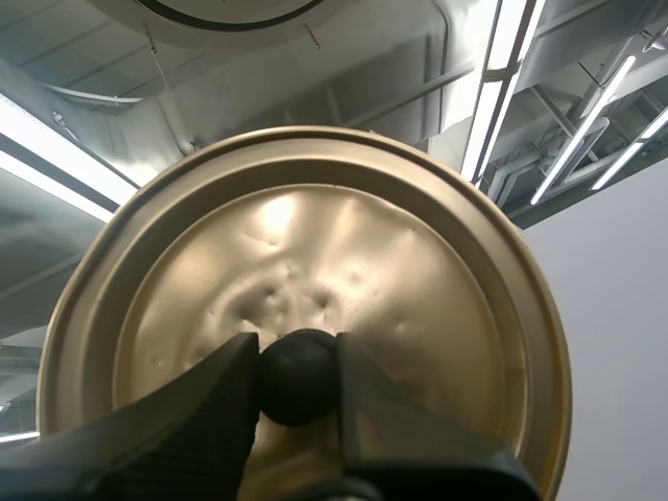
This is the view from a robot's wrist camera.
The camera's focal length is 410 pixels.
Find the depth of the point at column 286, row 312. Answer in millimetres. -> About 141 millimetres
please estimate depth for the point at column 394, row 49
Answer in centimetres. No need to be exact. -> About 153 centimetres
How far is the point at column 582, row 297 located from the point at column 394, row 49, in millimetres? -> About 1224 millimetres
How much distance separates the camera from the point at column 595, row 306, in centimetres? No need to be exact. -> About 65 centimetres
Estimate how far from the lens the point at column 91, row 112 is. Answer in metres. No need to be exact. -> About 1.42 metres
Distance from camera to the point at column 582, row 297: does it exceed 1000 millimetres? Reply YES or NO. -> NO
